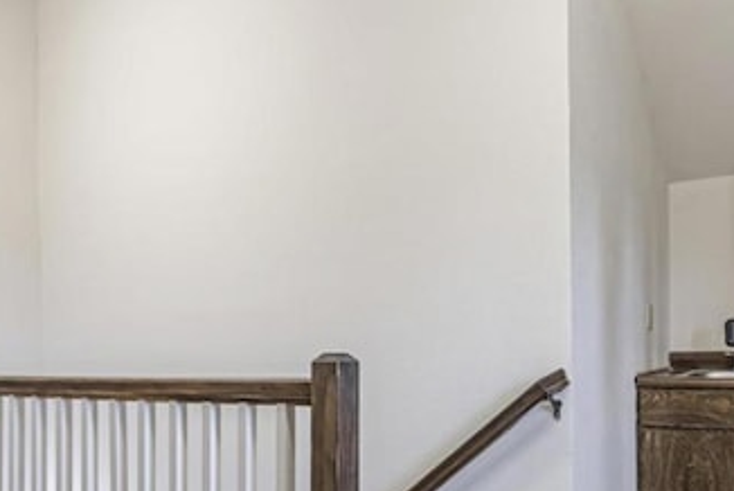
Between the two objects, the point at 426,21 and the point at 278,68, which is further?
the point at 278,68

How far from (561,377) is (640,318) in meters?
1.00

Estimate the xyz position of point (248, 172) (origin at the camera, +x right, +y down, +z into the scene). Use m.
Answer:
(-0.51, -0.31, 3.35)

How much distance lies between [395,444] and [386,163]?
3.67 feet

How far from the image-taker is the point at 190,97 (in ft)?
12.1

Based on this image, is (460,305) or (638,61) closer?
(460,305)

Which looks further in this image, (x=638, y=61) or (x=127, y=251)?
(x=127, y=251)

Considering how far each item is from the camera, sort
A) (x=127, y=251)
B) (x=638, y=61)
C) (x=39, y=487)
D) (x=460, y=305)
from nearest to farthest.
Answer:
(x=39, y=487)
(x=460, y=305)
(x=638, y=61)
(x=127, y=251)

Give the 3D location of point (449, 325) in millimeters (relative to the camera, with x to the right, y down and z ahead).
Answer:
(316, 305, 2578)

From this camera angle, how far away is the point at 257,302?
128 inches

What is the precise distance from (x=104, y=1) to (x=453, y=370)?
116 inches

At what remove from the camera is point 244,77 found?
11.3ft

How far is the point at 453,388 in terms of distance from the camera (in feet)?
8.34

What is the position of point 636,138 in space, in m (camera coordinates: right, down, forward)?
(1.22, -0.48, 3.06)

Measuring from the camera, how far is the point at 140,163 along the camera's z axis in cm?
389

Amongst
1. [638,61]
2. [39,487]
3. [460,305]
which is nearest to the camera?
[39,487]

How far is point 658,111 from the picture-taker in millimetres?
3269

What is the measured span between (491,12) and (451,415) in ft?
4.86

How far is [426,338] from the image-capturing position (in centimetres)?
264

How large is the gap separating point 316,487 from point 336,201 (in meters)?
1.70

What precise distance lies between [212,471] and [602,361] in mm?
1512

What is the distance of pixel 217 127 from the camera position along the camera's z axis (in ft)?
11.6

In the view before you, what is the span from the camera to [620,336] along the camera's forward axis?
107 inches
